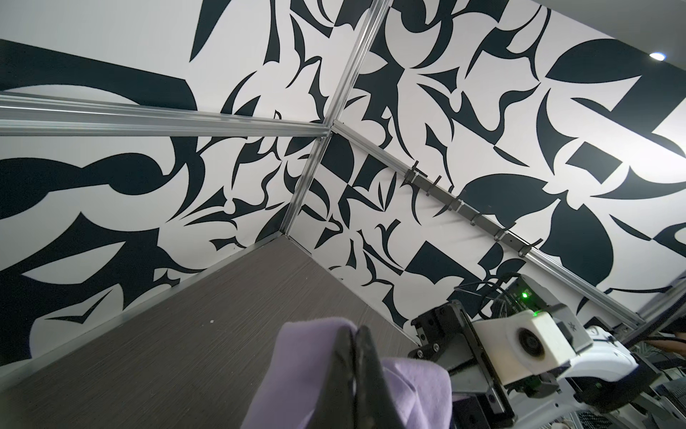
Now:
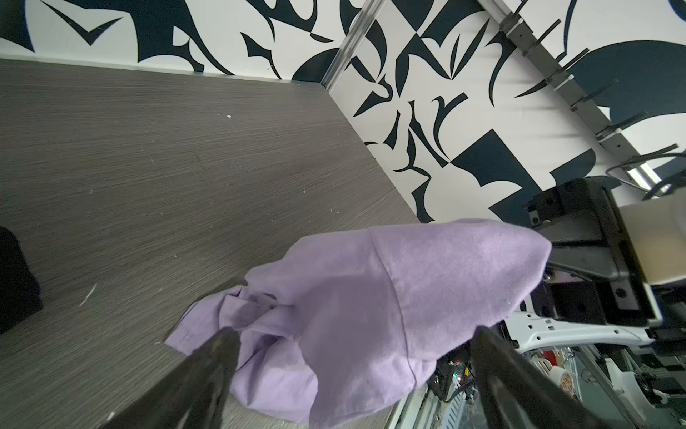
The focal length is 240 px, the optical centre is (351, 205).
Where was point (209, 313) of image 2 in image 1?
out of view
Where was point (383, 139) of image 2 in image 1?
[345, 262]
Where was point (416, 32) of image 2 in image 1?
[347, 184]
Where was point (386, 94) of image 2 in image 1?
[337, 228]
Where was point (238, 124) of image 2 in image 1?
[221, 324]
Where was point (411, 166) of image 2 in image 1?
[374, 279]
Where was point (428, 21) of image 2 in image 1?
[354, 176]
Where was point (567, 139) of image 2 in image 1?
[478, 238]
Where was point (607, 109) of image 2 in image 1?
[494, 217]
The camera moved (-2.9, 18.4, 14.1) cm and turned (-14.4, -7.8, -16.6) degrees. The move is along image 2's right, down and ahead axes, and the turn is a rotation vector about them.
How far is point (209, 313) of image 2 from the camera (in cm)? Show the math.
Same point in image 1: out of view, so can't triangulate
Depth ≈ 30.8 cm
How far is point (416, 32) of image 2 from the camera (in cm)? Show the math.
Same point in image 1: (347, 184)
Lens distortion: small, but non-square pixels can throw off triangulation
Depth ≈ 66.5 cm
